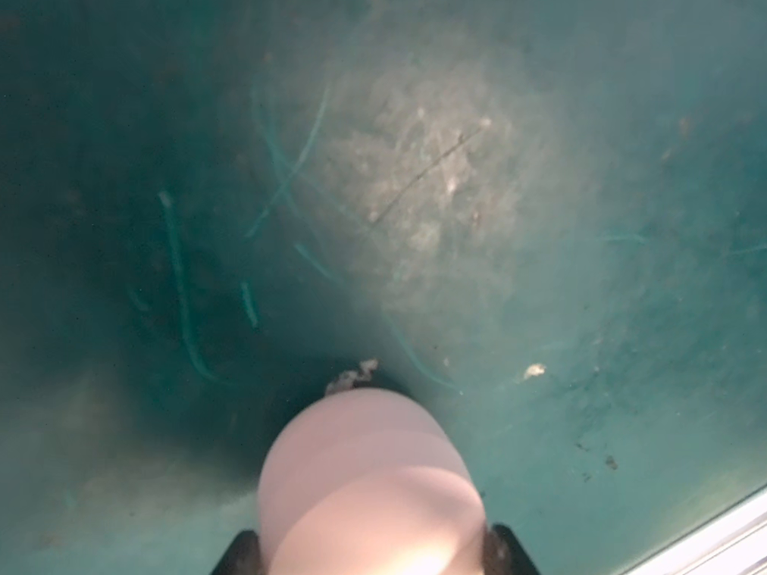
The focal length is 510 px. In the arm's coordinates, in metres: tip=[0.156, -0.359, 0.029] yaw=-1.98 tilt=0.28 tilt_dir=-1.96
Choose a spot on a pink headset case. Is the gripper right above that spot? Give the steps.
Pink headset case: at (365, 486)
Going straight down, the gripper lands at: (375, 538)
Error right in the picture ≈ -0.003 m
Error up in the picture ≈ 0.019 m
Picture right, in the arm's axes = (cos(yaw), sin(yaw)) = (cos(-1.98), sin(-1.98)) = (-0.398, -0.917)
Picture up, in the arm's axes = (-sin(yaw), cos(yaw)) = (0.917, -0.398)
Move = error right × picture right + error up × picture up = -0.003 × (-0.398, -0.917) + 0.019 × (0.917, -0.398) = (0.019, -0.005) m
Goal = tip + move = (0.156, -0.359) + (0.019, -0.005) = (0.175, -0.364) m
Length of the move = √(0.019² + (-0.005)²) = 0.01965 m
Lined up (within 0.02 m)? 0.01965 < 0.02, so yes
